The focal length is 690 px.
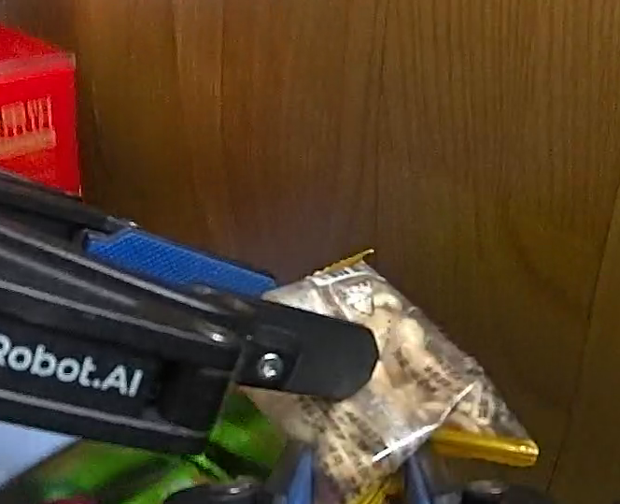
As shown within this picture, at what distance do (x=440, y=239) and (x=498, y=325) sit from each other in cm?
3.8

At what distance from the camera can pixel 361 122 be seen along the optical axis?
10.10 inches

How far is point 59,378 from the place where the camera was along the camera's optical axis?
0.293 ft

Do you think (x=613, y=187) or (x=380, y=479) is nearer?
(x=380, y=479)

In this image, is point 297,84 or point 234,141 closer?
point 297,84

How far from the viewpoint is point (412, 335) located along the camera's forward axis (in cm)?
15.0

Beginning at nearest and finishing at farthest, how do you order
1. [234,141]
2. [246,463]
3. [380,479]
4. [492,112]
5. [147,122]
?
[380,479], [492,112], [246,463], [234,141], [147,122]

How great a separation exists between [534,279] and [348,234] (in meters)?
0.084

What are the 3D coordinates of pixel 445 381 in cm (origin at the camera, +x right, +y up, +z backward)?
(2.8, -2.7, -14.1)

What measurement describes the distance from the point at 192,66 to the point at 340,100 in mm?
93

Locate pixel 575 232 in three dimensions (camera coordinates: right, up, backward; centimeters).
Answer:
(8.4, 0.7, -21.0)

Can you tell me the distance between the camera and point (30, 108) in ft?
1.027

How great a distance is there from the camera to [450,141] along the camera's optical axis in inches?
9.11

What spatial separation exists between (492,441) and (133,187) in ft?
0.972

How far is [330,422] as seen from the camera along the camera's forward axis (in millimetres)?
136

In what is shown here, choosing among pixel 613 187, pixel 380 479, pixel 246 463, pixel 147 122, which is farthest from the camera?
pixel 147 122

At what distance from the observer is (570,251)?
8.42 inches

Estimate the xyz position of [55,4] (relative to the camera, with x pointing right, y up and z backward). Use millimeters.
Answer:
(-157, 153, -390)

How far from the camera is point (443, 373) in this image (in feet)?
0.467

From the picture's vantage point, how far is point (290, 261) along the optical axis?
0.316 metres

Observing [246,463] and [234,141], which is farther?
[234,141]

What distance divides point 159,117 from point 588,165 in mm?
225

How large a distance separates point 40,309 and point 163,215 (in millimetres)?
294
